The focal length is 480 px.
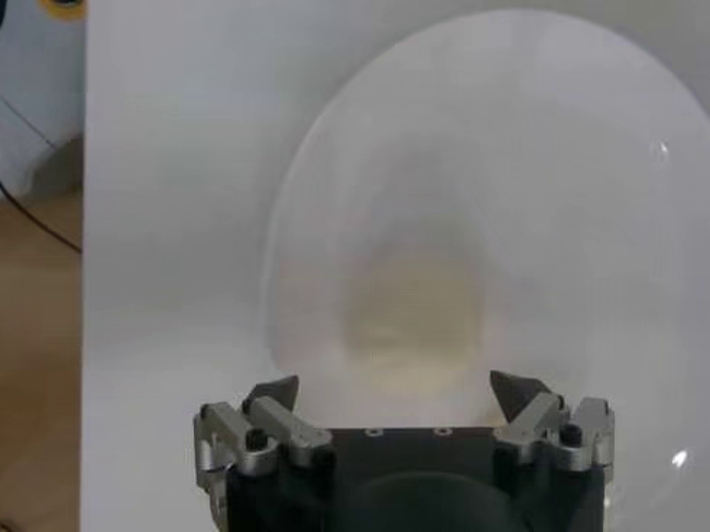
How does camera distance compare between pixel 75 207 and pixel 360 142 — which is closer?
pixel 360 142

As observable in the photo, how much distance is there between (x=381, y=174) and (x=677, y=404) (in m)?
0.256

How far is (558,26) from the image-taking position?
0.263 m

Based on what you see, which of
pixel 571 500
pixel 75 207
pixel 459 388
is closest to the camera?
pixel 571 500

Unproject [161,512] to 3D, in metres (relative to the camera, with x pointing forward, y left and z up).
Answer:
(0.264, 0.107, -0.137)

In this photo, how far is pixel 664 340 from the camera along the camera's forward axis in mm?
307

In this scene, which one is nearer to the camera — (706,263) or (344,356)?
(344,356)

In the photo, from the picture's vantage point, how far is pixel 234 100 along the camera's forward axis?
0.858 ft

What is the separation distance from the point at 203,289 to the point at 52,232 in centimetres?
82.3

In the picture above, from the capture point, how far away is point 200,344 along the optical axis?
0.865 feet

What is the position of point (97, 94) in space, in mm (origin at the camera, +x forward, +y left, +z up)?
(251, 133, 88)

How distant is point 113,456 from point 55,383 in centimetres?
82.7

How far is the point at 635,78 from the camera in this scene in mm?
277

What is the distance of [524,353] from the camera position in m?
0.292

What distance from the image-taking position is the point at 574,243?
0.965 feet

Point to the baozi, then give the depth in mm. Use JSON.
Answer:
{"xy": [408, 307], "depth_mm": 277}

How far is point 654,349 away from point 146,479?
1.060 feet

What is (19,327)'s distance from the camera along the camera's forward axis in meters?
0.927
